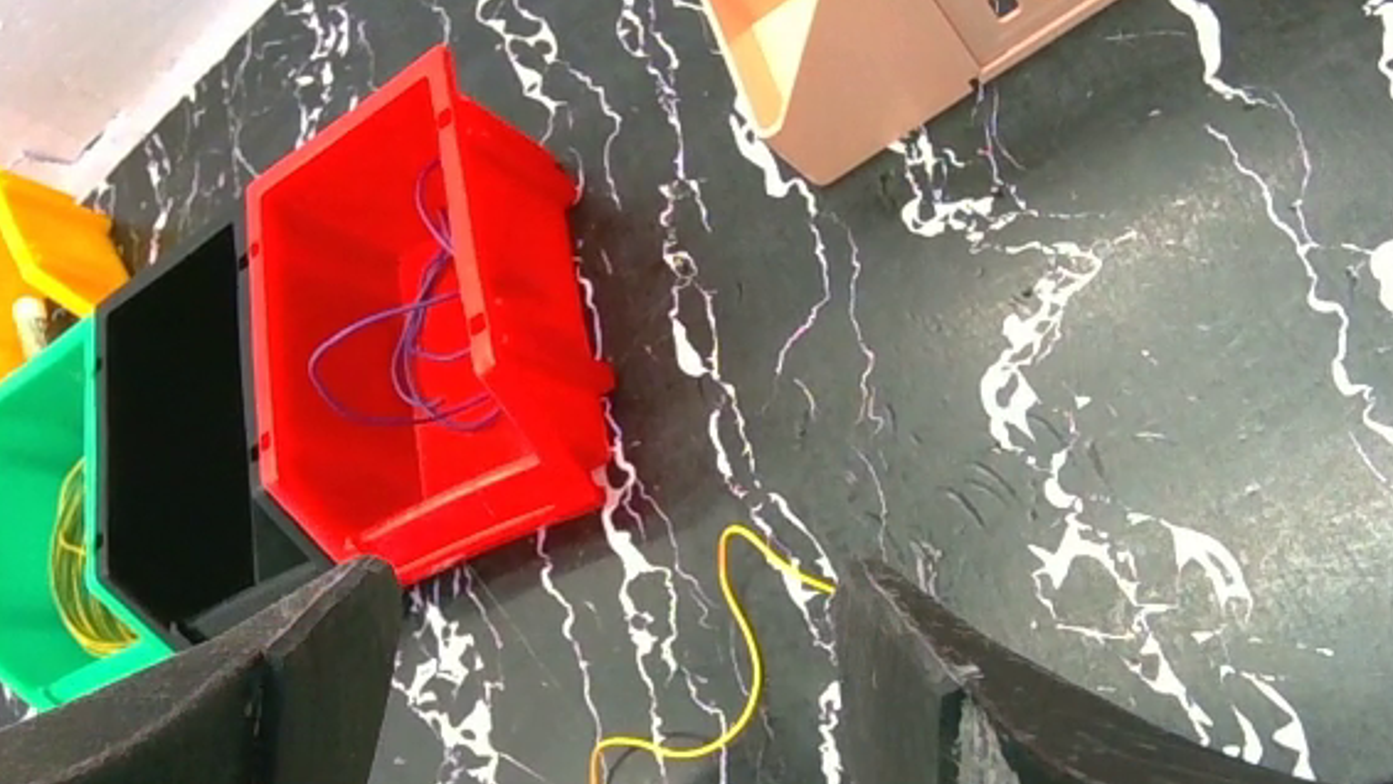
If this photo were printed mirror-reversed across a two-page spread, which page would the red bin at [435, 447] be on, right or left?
right
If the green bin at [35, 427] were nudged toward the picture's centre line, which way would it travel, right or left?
right
